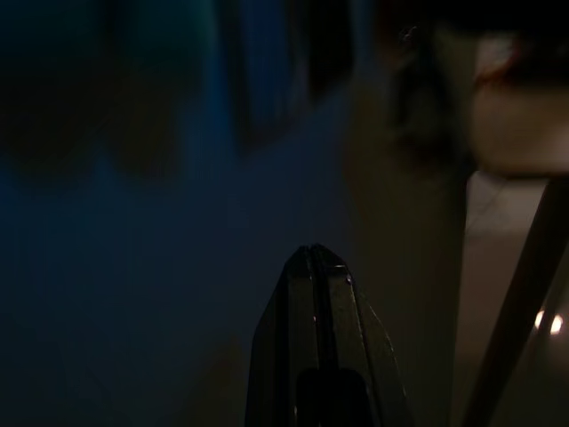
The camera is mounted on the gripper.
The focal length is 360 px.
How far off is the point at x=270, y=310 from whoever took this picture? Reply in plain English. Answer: Measured from the camera, the point at x=270, y=310 is 85mm away.
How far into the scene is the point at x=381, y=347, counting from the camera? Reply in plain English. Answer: The camera's distance to the point at x=381, y=347 comes out to 72mm.
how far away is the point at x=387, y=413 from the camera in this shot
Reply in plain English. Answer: Looking through the camera, the point at x=387, y=413 is about 62mm away.
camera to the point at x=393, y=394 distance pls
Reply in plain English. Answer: From the look of it, the point at x=393, y=394 is 65mm from the camera.
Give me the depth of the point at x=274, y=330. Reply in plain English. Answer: The depth of the point at x=274, y=330 is 79mm.
